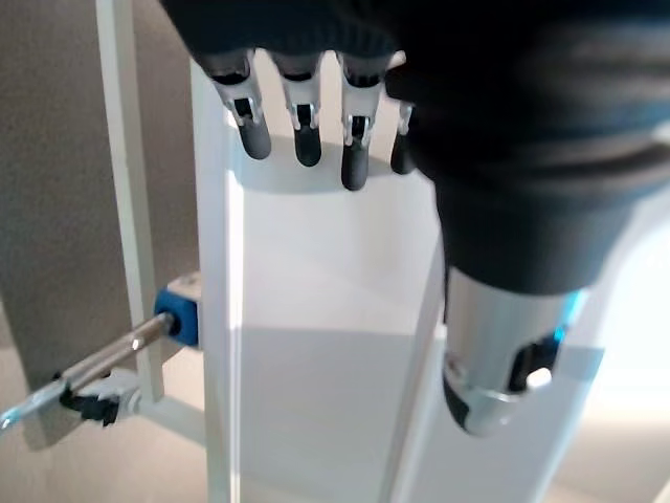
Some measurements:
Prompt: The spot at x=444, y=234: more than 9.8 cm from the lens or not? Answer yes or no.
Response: no

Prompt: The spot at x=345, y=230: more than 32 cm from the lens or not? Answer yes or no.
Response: no

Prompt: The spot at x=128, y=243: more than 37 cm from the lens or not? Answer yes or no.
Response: yes

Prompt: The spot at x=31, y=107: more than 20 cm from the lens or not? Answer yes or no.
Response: yes

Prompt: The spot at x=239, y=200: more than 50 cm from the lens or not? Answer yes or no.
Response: no

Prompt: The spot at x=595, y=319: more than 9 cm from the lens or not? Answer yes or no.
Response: yes

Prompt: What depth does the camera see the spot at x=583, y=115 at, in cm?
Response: The spot at x=583, y=115 is at a depth of 4.4 cm.

